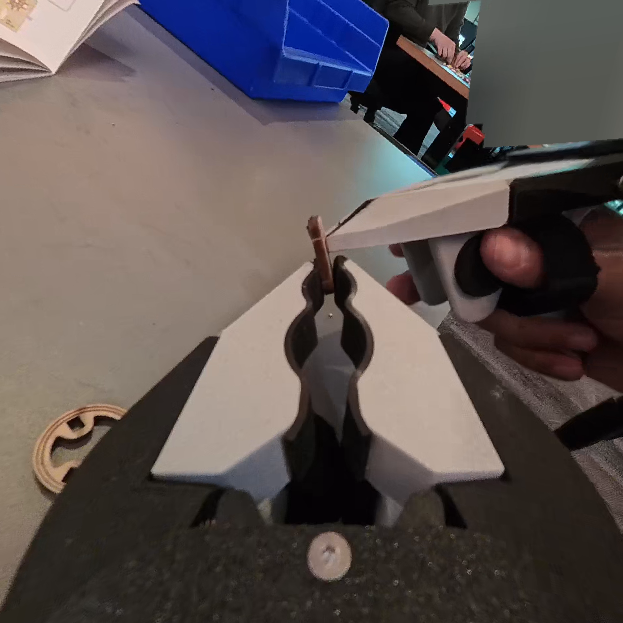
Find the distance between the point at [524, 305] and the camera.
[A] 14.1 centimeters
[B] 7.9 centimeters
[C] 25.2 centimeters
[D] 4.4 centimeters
[A] 14.1 centimeters

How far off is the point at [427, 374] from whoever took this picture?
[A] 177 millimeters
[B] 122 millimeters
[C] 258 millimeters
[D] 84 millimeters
[D] 84 millimeters

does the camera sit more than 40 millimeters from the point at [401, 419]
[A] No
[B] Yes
[B] Yes

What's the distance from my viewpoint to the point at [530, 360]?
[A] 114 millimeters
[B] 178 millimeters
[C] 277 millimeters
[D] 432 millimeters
[B] 178 millimeters

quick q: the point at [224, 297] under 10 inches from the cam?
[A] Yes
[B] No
[A] Yes

